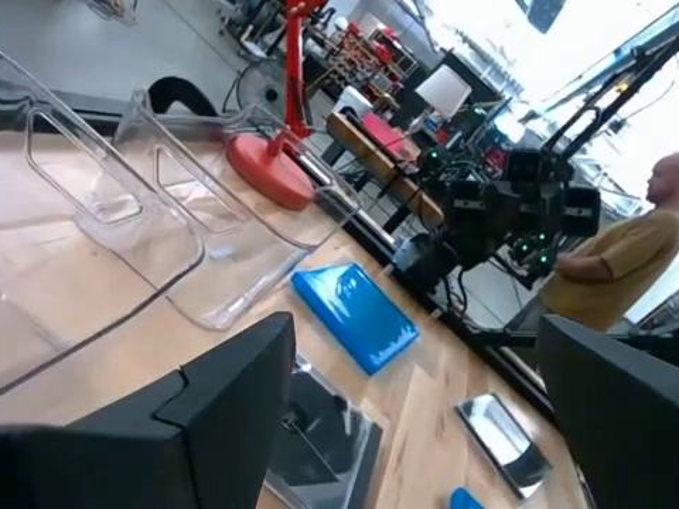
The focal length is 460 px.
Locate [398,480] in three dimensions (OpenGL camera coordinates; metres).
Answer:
(0.049, -0.187, -0.373)

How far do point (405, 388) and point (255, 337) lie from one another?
0.442m

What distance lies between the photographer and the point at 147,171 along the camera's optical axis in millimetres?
335

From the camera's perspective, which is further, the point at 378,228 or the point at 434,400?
the point at 378,228

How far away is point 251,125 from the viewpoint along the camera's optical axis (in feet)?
2.429

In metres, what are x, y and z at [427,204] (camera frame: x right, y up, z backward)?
(0.344, 0.194, -1.750)

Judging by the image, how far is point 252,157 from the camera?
651mm

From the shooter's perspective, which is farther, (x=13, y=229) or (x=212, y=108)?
(x=212, y=108)

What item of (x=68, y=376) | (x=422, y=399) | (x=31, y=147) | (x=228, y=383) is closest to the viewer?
(x=228, y=383)

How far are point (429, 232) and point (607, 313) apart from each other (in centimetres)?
158.7

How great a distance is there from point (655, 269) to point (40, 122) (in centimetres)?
216.0

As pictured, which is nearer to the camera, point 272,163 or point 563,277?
point 272,163

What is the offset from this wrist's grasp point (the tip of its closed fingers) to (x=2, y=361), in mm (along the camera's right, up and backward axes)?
(-188, -33, -134)

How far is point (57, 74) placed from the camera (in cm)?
242.5

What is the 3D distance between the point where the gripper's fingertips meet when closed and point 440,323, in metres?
0.662

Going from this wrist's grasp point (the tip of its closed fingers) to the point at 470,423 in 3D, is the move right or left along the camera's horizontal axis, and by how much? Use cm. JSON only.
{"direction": "right", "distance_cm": 13.6}

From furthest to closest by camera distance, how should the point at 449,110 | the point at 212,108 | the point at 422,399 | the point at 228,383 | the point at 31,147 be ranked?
the point at 449,110 > the point at 212,108 > the point at 422,399 > the point at 31,147 > the point at 228,383

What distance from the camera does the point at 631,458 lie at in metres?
0.069

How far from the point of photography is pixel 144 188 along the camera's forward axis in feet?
1.106

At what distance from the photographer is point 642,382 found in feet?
0.220

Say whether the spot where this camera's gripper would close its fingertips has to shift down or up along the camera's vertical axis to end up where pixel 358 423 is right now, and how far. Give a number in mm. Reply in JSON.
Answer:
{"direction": "down", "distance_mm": 126}

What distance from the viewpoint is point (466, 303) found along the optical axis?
79.7 cm

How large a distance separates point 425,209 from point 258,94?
9.206 ft

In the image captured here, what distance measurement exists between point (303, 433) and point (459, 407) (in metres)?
0.268

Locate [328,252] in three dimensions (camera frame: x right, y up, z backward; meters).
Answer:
(-0.013, 0.003, -0.651)

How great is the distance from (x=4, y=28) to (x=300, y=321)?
9.254 ft

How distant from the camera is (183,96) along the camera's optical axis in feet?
2.078
